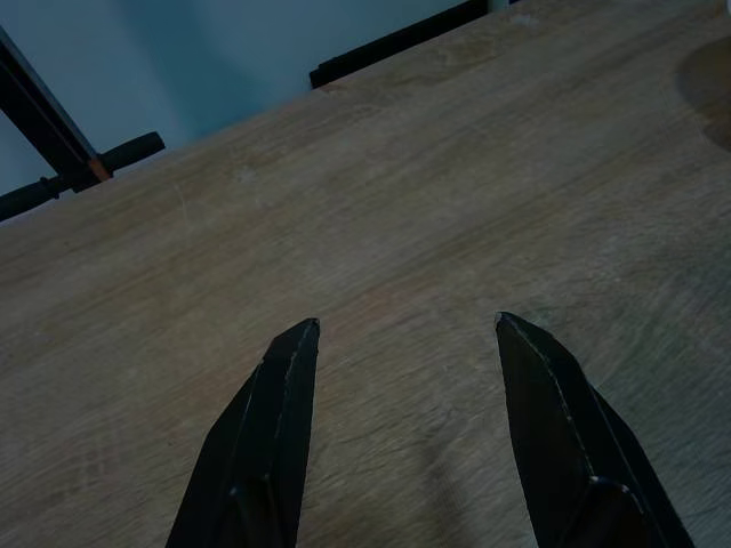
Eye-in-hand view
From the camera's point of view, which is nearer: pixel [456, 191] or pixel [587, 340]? pixel [587, 340]
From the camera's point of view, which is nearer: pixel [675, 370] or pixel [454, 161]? pixel [675, 370]
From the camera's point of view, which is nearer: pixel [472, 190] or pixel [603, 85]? pixel [472, 190]
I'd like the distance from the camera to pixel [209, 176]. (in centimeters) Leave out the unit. 35
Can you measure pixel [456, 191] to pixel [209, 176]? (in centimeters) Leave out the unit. 19
